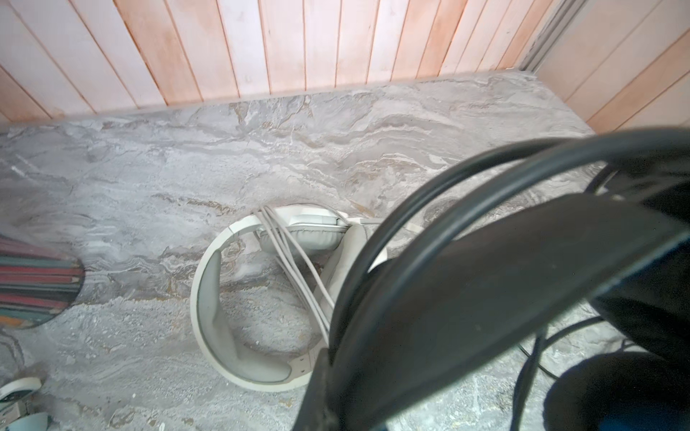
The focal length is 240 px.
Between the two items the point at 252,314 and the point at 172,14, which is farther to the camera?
the point at 172,14

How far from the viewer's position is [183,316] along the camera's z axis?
288 millimetres

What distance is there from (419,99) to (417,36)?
0.415ft

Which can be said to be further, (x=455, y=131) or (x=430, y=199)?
(x=455, y=131)

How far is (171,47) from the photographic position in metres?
0.409

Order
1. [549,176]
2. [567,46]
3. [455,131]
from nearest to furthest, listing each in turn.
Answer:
[549,176]
[455,131]
[567,46]

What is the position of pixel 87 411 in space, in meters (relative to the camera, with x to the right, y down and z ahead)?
(-0.250, 0.176, 0.240)

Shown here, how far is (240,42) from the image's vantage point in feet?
1.428

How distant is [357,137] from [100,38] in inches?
16.81

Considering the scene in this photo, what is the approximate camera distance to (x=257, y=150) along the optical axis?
41.8 cm

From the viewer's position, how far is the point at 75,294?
0.932 feet

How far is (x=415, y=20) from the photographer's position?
0.502 meters

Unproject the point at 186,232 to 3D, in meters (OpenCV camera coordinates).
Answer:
(-0.210, 0.014, 0.337)

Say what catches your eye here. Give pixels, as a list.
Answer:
- headband (486, 299)

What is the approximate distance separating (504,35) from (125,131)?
84.1cm

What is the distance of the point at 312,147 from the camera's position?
0.434 metres

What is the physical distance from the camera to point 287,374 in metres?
0.243

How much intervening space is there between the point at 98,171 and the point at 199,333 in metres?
0.324
